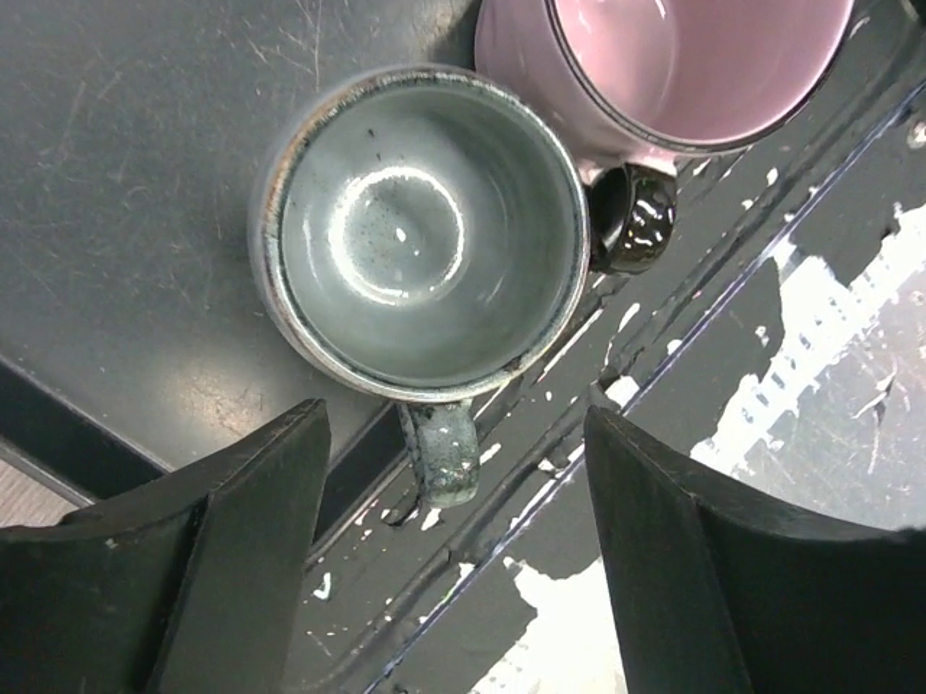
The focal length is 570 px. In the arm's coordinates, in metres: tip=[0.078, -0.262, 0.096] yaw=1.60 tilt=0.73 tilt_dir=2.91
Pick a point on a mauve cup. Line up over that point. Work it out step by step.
Mauve cup: pixel (644, 86)
Spot straight below the gripper: (449, 406)
Offset right in the image: about 0.086 m
Offset up in the image: about 0.104 m
Image right, in the arm's axes = (cos(yaw), sin(yaw)) = (cos(1.60), sin(1.60)) = (-0.029, 1.000)
Image up, in the arm's axes = (-sin(yaw), cos(yaw)) = (-1.000, -0.029)
Move = offset right * image right + offset up * image up = 0.086 * (-0.029, 1.000) + 0.104 * (-1.000, -0.029) = (-0.106, 0.083) m
Goal = tip + move = (0.078, -0.262) + (-0.106, 0.083) = (-0.028, -0.179) m
Length of the move = sqrt((-0.106)^2 + 0.083^2) = 0.135 m
Lined up already (within 0.02 m)? 0.135 >= 0.02, so no
